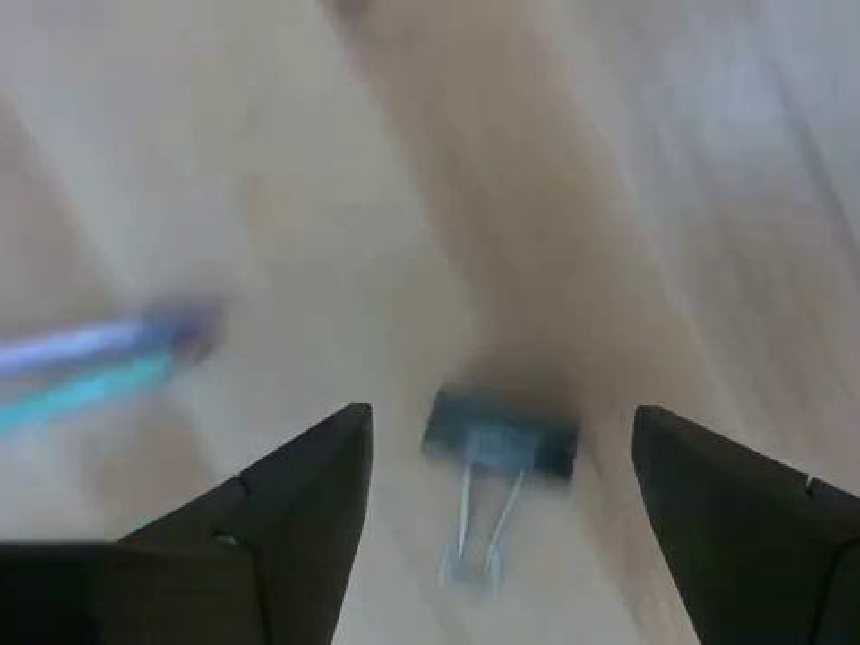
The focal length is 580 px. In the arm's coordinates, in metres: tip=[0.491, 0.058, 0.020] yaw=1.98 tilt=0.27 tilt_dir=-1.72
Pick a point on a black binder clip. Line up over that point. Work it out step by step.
Black binder clip: pixel (498, 439)
Going straight down, the gripper lands at: (520, 378)
Error right in the image ≈ -0.005 m
Error up in the image ≈ -0.013 m
Image right, in the arm's axes = (cos(yaw), sin(yaw)) = (cos(1.98), sin(1.98)) = (-0.398, 0.917)
Image up, in the arm's axes = (-sin(yaw), cos(yaw)) = (-0.917, -0.398)
Move = error right × image right + error up × image up = -0.005 × (-0.398, 0.917) + (-0.013) × (-0.917, -0.398) = (0.014, 0.001) m
Target = tip + move = (0.491, 0.058) + (0.014, 0.001) = (0.505, 0.059) m
Distance to move = √(0.014² + 0.001²) = 0.014 m
Lined up already (within 0.02 m)? 0.014 < 0.02, so yes
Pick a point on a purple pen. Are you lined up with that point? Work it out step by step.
Purple pen: pixel (38, 359)
Going straight down, the gripper lands at: (520, 378)
Error right in the image ≈ -0.136 m
Error up in the image ≈ -0.003 m
Image right, in the arm's axes = (cos(yaw), sin(yaw)) = (cos(1.98), sin(1.98)) = (-0.398, 0.917)
Image up, in the arm's axes = (-sin(yaw), cos(yaw)) = (-0.917, -0.398)
Move = error right × image right + error up × image up = -0.136 × (-0.398, 0.917) + (-0.003) × (-0.917, -0.398) = (0.057, -0.124) m
Target = tip + move = (0.491, 0.058) + (0.057, -0.124) = (0.548, -0.066) m
Distance to move = √(0.057² + (-0.124)²) = 0.136 m
Lined up (within 0.02 m)? 0.136 ≥ 0.02, so no
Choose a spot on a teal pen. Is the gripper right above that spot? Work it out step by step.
Teal pen: pixel (17, 412)
Going straight down, the gripper lands at: (520, 378)
Error right in the image ≈ -0.147 m
Error up in the image ≈ -0.020 m
Image right, in the arm's axes = (cos(yaw), sin(yaw)) = (cos(1.98), sin(1.98)) = (-0.398, 0.917)
Image up, in the arm's axes = (-sin(yaw), cos(yaw)) = (-0.917, -0.398)
Move = error right × image right + error up × image up = -0.147 × (-0.398, 0.917) + (-0.020) × (-0.917, -0.398) = (0.077, -0.127) m
Target = tip + move = (0.491, 0.058) + (0.077, -0.127) = (0.568, -0.069) m
Distance to move = √(0.077² + (-0.127)²) = 0.149 m
Lined up (within 0.02 m)? 0.149 ≥ 0.02, so no
